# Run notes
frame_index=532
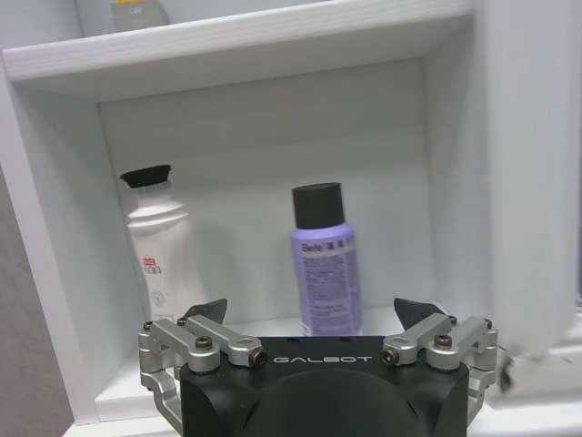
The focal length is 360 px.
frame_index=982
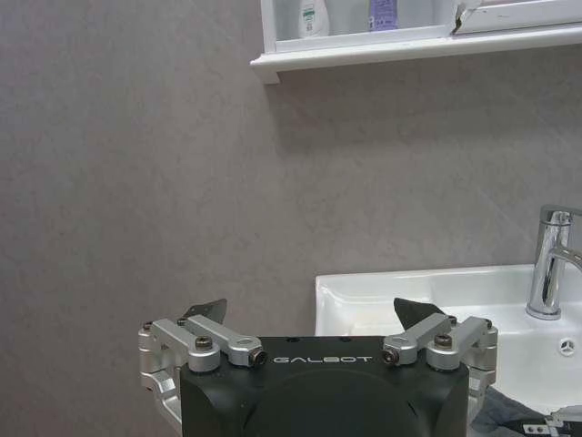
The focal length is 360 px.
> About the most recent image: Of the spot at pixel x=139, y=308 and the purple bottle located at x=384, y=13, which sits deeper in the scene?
That's the spot at pixel x=139, y=308.
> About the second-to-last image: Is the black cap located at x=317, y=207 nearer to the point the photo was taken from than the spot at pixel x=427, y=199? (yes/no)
yes
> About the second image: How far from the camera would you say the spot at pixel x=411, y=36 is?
It's roughly 51.6 cm from the lens.
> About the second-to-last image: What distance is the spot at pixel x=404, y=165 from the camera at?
It's about 29.8 cm away.
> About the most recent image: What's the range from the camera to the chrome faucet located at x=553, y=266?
I'd estimate 58.6 cm.
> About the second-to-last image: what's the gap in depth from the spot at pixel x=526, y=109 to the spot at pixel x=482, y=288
The spot at pixel x=482, y=288 is farther by 5.0 cm.
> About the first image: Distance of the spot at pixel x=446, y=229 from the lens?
Around 28.2 cm.
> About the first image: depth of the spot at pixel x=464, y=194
23.8 cm or so.
